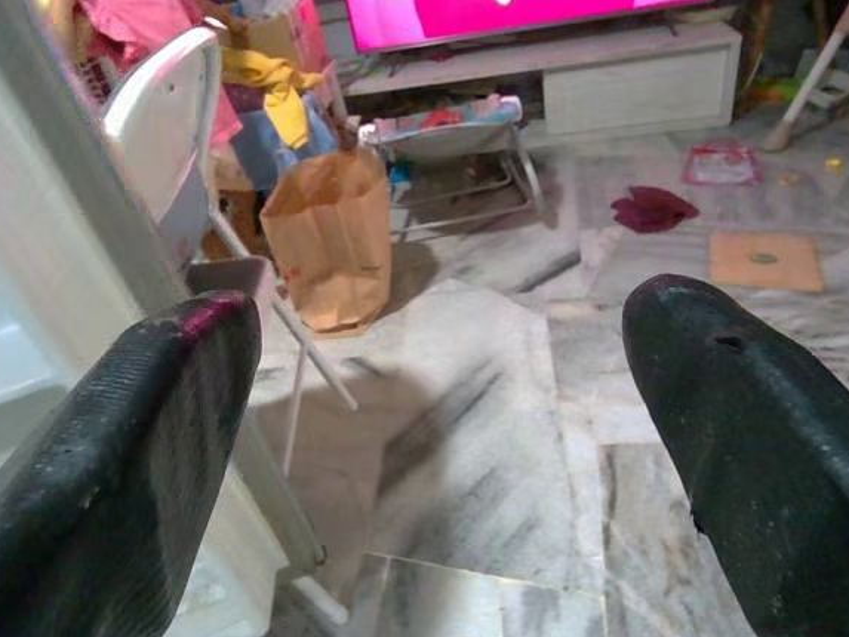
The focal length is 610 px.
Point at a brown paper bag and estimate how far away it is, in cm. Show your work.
Position in the image: (331, 239)
Opposite edges: (310, 158), (365, 324)
Apparent size = √((365 − 310)² + (324 − 158)²) = 175 px
True size ≈ 40.5 cm
Distance = focal length × true size ÷ apparent size = 610 × 40.5 ÷ 175 = 141.2 cm
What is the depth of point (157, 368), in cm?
6.8
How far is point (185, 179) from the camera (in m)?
0.82
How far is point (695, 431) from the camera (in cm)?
8.1
